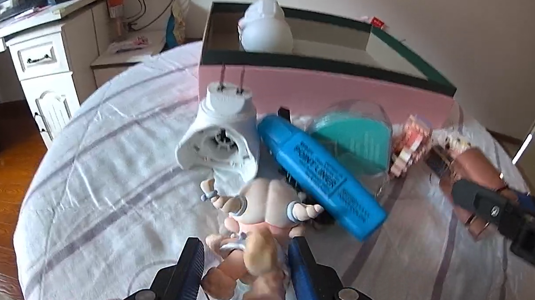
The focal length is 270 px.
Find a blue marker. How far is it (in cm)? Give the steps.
Location: (294, 150)
Endpoints: (305, 189), (334, 158)
Apparent size = √((334 - 305)² + (189 - 158)²) = 42 px
True size ≈ 2.4 cm
Depth = focal length × true size / apparent size = 270 × 2.4 / 42 = 15.4 cm
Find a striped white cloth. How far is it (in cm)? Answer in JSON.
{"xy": [111, 210], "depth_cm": 14.8}
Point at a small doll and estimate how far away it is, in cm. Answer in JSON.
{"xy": [267, 214], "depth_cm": 12.5}
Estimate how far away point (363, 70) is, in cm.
20.8
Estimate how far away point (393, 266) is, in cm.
13.7
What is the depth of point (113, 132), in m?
0.198
